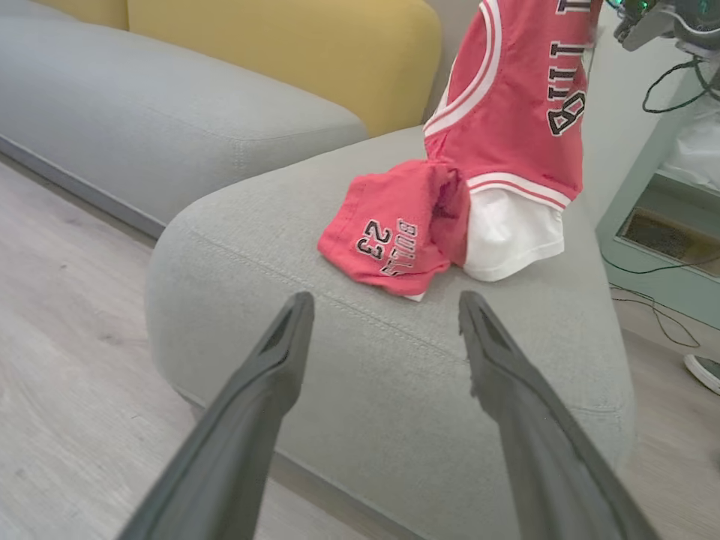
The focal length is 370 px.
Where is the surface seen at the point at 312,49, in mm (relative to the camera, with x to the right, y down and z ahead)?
(-145, -667, 1095)

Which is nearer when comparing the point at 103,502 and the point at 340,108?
the point at 103,502

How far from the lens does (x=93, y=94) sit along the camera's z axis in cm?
76.5

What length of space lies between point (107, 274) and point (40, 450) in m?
0.381

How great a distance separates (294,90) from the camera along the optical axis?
100.9cm

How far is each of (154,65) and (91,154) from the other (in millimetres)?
252

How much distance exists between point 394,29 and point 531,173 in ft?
2.839

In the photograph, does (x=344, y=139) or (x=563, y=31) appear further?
(x=344, y=139)

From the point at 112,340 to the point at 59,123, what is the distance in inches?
20.76

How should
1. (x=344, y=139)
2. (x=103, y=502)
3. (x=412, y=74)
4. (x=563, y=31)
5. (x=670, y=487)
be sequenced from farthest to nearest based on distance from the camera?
(x=412, y=74) > (x=344, y=139) > (x=670, y=487) > (x=103, y=502) > (x=563, y=31)

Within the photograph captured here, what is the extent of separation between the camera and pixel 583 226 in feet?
2.023

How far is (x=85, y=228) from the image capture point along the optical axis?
0.896 metres

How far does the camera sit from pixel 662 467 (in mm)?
653

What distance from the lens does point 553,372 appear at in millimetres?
314

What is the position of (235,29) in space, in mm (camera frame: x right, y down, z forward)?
(-402, -779, 1185)

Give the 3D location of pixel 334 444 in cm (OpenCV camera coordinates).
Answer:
(-2.7, 18.2, 39.1)

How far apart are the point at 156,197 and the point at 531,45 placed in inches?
28.52

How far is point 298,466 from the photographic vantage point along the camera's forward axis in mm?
442

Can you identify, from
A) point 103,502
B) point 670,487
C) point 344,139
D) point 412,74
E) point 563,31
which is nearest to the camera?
point 563,31

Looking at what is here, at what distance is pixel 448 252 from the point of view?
0.365 metres

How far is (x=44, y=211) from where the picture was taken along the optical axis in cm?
91.5

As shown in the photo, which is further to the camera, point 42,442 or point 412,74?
point 412,74

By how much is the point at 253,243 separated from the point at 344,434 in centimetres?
21.7
